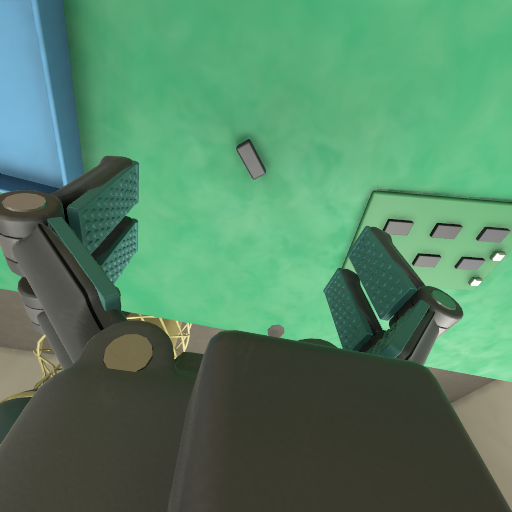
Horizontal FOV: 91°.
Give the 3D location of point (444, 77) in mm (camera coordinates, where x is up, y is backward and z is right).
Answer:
(134, -189, 141)

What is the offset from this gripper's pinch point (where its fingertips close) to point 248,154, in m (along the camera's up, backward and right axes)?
(0.077, -0.080, -0.002)

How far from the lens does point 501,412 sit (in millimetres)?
1984

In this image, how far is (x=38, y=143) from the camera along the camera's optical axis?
216mm

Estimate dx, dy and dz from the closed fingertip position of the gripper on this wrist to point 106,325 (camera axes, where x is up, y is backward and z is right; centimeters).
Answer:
(-2.5, 8.0, -2.9)

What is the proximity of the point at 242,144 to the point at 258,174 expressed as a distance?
2.9 centimetres

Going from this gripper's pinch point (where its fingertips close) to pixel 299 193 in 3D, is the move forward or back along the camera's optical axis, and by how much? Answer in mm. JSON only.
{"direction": "forward", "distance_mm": 112}

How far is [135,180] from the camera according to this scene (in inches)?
4.42

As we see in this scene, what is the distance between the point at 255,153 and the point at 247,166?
0.043 feet

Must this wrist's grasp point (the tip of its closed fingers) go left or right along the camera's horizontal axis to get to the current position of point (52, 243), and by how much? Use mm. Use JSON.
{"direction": "left", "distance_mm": 46}

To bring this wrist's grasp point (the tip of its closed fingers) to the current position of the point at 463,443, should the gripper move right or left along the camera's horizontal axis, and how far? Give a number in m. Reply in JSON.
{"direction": "right", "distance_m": 0.027}

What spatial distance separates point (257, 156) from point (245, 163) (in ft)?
0.039

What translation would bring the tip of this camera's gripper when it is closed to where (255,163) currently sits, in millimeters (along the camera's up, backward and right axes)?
(71, -85, 4)

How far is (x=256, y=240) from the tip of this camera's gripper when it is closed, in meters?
0.147

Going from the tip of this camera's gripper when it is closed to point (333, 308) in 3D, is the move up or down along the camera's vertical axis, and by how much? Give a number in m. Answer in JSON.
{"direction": "down", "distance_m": 0.040}

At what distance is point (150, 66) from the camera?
0.609 ft

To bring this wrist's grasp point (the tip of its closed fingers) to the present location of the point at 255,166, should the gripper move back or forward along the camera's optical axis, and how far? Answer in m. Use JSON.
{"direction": "forward", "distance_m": 0.086}

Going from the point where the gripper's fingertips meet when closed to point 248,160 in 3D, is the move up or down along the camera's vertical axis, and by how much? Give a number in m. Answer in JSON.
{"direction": "up", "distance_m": 0.073}

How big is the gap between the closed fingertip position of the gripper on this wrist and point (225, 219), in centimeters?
13.6

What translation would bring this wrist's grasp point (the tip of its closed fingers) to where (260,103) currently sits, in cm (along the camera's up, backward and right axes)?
(11.1, -6.4, 0.8)
